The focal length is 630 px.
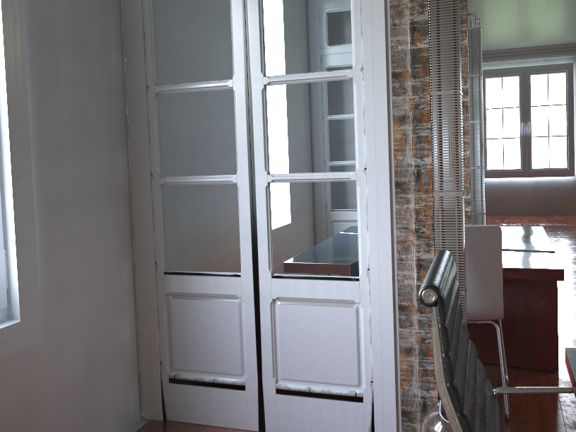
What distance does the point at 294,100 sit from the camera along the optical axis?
2.72 m

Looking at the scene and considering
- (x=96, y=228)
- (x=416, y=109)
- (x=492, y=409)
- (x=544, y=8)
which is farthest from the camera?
(x=544, y=8)

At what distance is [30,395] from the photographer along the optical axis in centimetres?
239

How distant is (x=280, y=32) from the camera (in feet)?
8.87

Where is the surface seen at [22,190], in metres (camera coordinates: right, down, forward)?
(-1.00, -0.10, 2.32)

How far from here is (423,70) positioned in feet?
8.17

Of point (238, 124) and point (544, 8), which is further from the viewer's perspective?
point (544, 8)

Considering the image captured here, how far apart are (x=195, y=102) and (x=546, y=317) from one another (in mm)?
2263

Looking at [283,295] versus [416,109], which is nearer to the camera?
[416,109]

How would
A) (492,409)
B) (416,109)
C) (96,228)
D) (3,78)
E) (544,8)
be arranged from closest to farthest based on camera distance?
(492,409) < (3,78) < (416,109) < (96,228) < (544,8)

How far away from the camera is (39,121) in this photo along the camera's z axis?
2.41 metres

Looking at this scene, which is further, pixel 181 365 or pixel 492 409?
pixel 181 365

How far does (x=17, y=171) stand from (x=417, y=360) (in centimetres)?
175

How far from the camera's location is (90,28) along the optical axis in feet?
8.89

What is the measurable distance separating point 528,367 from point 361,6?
2281 mm

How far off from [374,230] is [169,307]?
1085mm

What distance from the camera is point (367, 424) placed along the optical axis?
9.01ft

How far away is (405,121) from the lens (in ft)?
8.32

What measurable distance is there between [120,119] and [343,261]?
4.08ft

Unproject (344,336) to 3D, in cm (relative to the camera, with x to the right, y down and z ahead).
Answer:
(24, 52, 275)

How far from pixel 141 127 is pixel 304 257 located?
0.99 meters

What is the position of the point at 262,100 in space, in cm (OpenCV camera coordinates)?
(-11, -51, 275)

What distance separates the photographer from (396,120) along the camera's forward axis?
2548 millimetres
